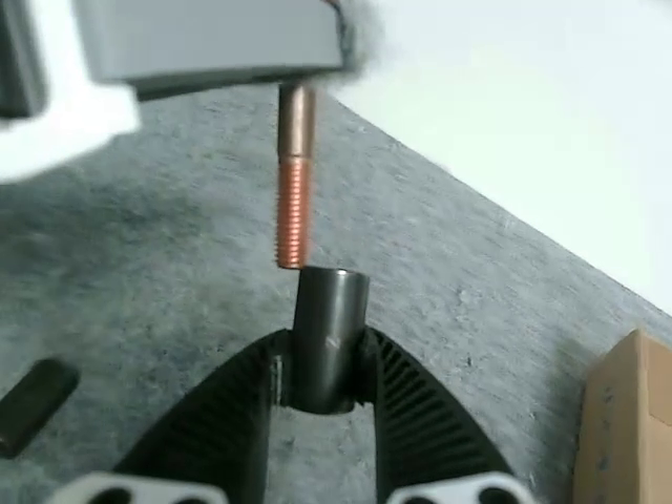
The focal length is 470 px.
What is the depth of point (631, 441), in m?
0.221
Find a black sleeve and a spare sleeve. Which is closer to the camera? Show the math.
Black sleeve: at (329, 305), depth ≈ 12.2 cm
Spare sleeve: at (34, 402), depth ≈ 18.0 cm
Compare the depths: 12.2 < 18.0
Answer: black sleeve
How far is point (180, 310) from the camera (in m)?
0.247
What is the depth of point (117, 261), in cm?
25.7
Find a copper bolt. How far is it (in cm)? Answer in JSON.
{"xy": [293, 189], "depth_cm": 12.7}
